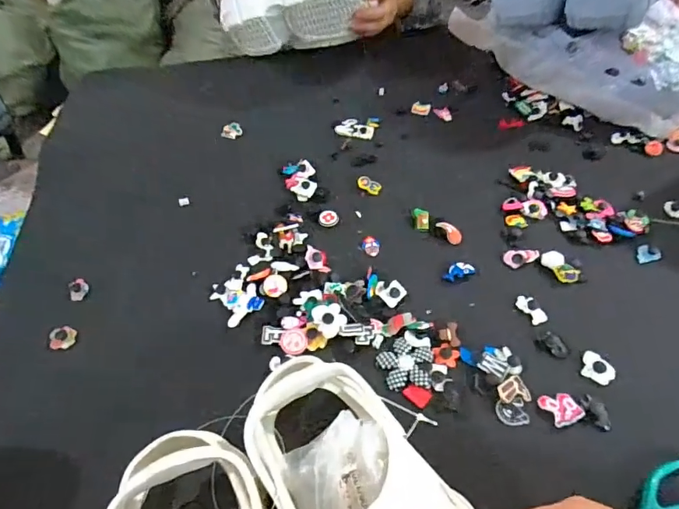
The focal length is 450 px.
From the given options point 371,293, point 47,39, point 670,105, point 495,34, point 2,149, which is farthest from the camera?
point 47,39

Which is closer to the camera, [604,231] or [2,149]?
[604,231]

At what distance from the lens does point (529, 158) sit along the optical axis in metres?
0.642

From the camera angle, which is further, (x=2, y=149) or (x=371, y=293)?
(x=2, y=149)

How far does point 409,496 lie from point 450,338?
0.190 meters

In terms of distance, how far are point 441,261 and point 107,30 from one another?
2.278 meters

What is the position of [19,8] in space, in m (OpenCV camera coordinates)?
(-1.414, -1.091, 1.983)

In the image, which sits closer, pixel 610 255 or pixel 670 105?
pixel 610 255

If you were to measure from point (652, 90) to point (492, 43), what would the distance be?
0.754ft

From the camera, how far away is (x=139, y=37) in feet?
7.032

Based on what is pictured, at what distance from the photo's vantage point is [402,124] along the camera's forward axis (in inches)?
27.56

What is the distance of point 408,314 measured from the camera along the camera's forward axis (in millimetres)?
450

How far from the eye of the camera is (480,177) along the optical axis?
602 millimetres

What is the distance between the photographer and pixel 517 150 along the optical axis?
646 mm

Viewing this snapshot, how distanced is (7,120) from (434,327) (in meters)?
1.373

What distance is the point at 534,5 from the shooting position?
63.8 cm

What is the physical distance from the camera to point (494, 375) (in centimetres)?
40.7

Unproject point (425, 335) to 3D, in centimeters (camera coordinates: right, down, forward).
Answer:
(8.4, 7.9, 43.7)

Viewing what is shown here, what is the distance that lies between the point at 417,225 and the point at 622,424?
0.936 feet

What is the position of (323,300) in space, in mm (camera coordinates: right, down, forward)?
(-17, 47, 464)

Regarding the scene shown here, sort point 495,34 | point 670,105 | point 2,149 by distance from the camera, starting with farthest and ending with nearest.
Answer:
point 2,149 > point 495,34 > point 670,105

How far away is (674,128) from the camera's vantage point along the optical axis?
63.2 cm

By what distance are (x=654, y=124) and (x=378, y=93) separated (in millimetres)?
406
